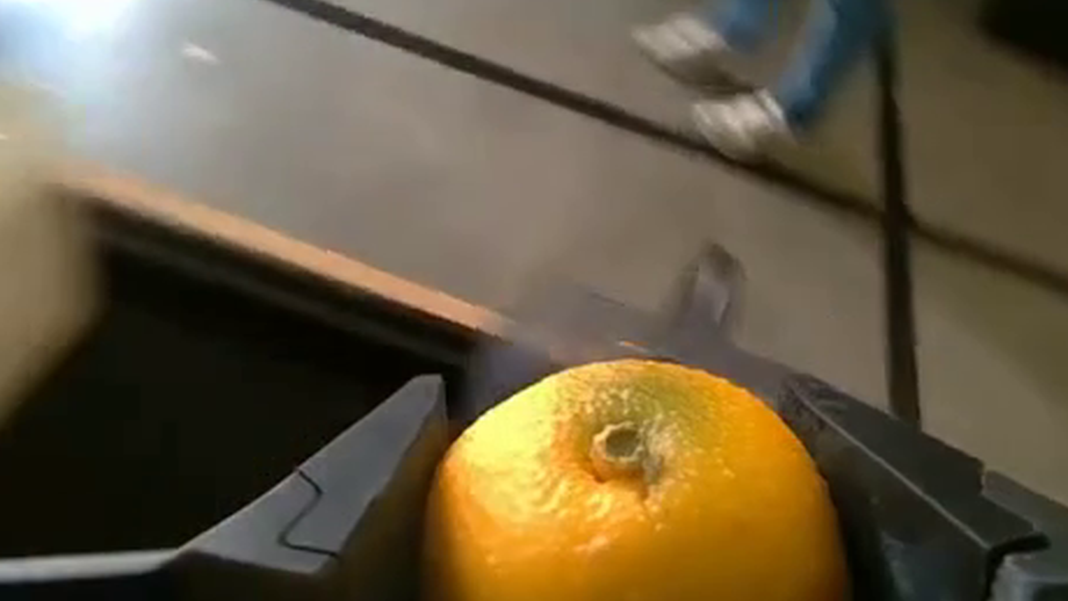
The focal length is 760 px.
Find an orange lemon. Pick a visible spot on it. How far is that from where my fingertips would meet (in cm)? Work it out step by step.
Where the fingertips would meet: at (636, 412), depth ≈ 10.9 cm
Orange lemon: at (637, 532), depth ≈ 7.0 cm
Forward = object depth - fingertip depth = 7.0 - 10.9 = -3.9 cm
Right of the fingertips ≈ -0.4 cm
Down from the fingertips ≈ 0.5 cm
Distance = √(forward² + right² + down²) = √((-3.9)² + (-0.4)² + 0.5²) = 4.0 cm
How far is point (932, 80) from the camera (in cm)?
240.7
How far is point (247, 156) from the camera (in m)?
1.455
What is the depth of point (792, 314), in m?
1.588
